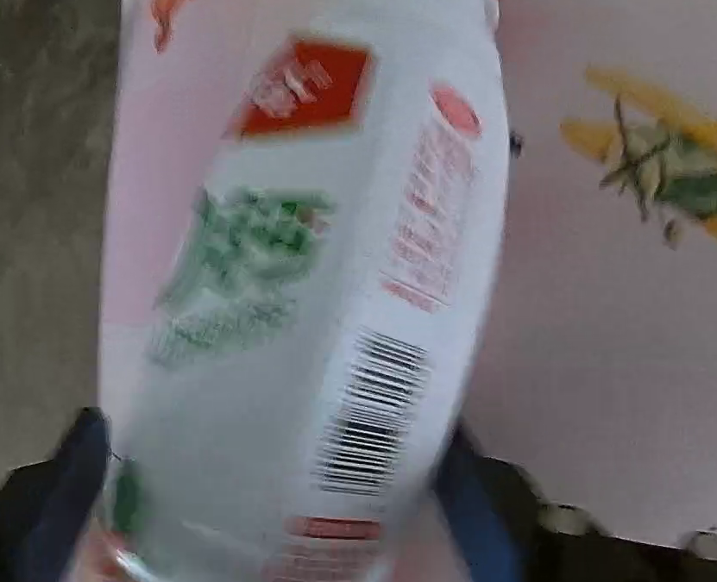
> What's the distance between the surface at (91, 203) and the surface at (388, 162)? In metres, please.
0.980 m.
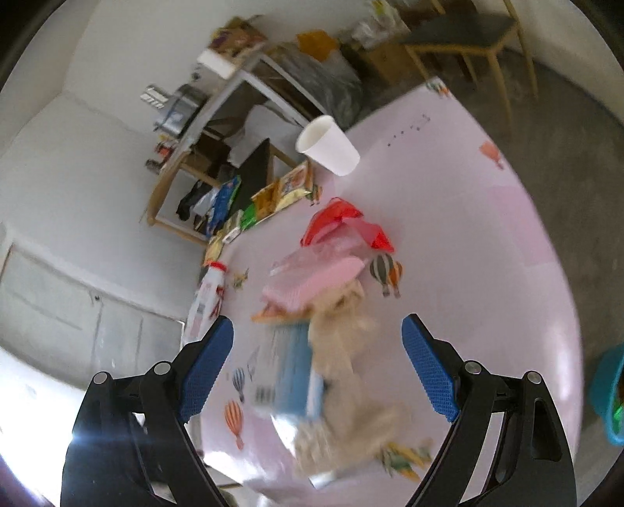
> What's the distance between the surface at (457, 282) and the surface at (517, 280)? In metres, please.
0.049 m.
